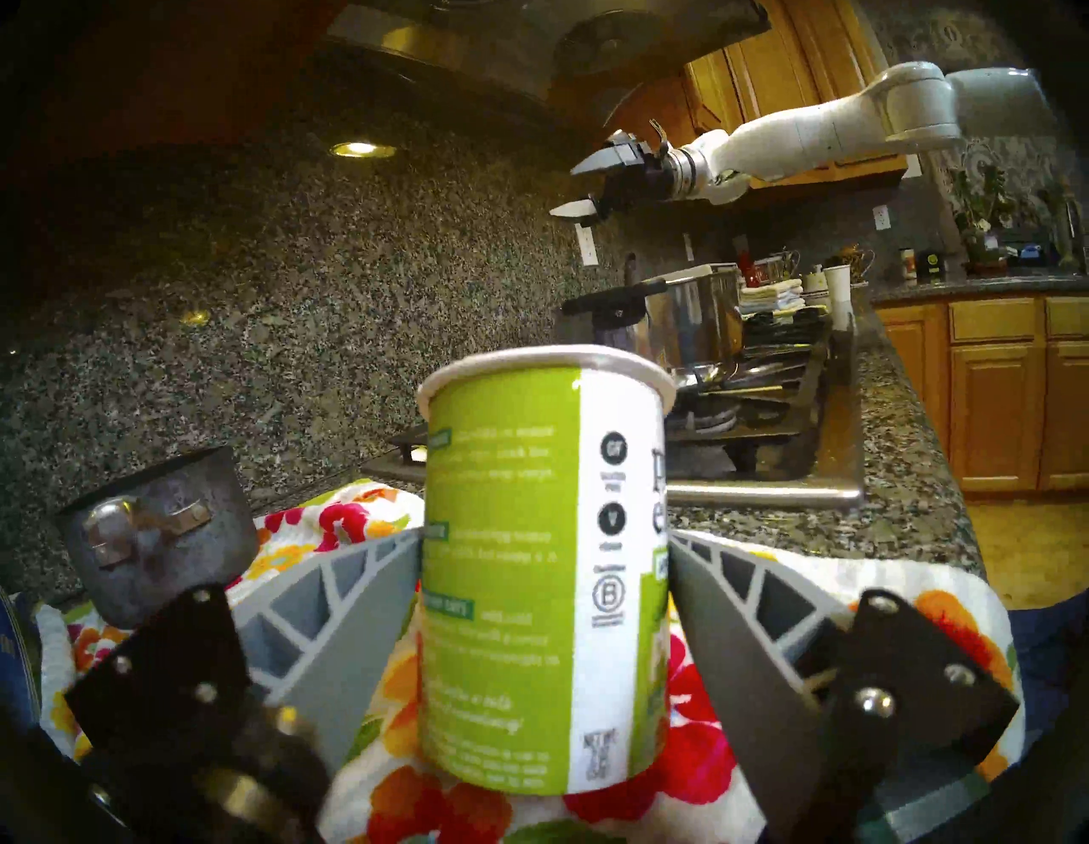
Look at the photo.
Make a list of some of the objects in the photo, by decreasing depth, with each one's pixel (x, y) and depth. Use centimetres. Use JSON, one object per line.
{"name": "wooden cabinet", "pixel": [813, 52], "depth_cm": 130.4}
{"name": "wooden cabinet", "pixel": [919, 334], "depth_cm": 126.5}
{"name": "white cup", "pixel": [838, 278], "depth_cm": 117.2}
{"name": "folded towel stack", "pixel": [783, 295], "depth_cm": 115.8}
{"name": "range hood", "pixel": [542, 63], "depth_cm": 76.4}
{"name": "stainless steel pot", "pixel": [688, 322], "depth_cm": 36.8}
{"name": "gas stove", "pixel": [780, 426], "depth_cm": 25.6}
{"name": "floral cloth towel", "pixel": [697, 791], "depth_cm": 9.2}

